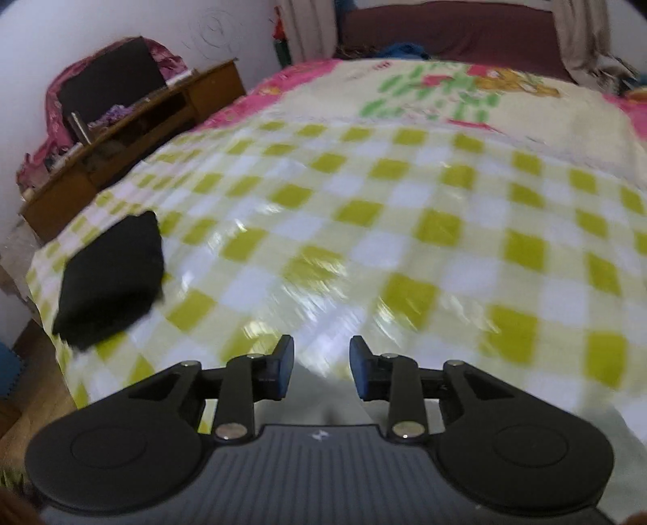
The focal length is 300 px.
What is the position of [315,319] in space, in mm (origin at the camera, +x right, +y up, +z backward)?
(-5, -47, -270)

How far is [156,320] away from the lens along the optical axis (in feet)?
1.026

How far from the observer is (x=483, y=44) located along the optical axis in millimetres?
1249

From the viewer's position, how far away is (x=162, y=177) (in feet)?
2.077

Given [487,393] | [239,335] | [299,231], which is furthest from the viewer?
[299,231]

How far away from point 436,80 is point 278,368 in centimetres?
87.5

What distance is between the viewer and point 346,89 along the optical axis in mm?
742

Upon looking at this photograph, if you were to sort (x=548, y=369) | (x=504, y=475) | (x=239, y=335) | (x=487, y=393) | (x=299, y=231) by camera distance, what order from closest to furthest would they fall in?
(x=504, y=475)
(x=487, y=393)
(x=548, y=369)
(x=239, y=335)
(x=299, y=231)

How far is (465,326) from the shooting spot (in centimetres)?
22.9

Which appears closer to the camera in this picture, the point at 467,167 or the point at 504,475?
the point at 504,475

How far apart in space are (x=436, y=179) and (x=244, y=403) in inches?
15.07

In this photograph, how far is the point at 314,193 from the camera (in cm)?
40.7

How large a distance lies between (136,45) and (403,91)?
1.558m

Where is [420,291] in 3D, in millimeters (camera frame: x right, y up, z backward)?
(91, -23, -264)

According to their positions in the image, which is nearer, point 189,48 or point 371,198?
point 371,198

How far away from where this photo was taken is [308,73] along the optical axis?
101.3 centimetres

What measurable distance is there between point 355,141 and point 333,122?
0.390 ft

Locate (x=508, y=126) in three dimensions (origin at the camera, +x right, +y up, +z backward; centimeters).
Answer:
(35.8, 27.0, -44.3)

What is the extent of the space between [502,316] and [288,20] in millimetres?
2504

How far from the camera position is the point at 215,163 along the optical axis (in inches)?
21.85

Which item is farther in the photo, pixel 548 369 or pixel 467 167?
pixel 467 167

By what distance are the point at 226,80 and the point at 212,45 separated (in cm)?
63.2

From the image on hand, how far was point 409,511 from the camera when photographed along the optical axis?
1.32 inches
